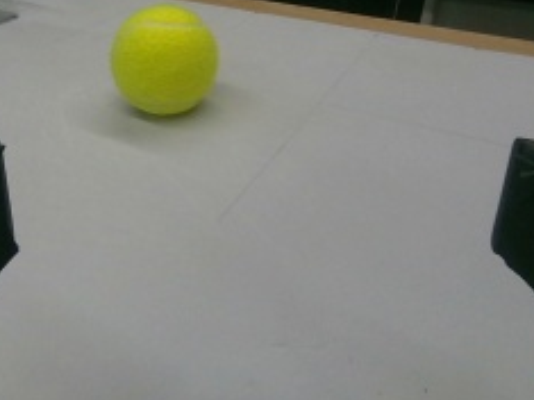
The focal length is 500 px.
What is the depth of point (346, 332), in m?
0.18
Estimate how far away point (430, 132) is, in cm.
29.6
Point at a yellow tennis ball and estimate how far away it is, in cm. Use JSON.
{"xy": [167, 46], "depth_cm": 27.6}
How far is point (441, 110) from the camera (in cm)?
31.9
